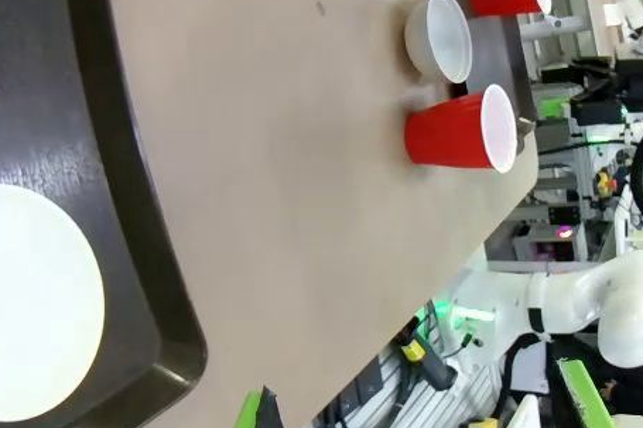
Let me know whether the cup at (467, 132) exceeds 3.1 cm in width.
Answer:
Yes.
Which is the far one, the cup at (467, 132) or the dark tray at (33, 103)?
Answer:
The cup.
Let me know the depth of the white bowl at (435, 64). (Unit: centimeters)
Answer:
56.5 cm.
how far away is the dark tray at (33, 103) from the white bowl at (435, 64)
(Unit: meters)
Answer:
0.422 m.
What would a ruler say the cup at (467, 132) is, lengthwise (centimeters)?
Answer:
12.7 cm.
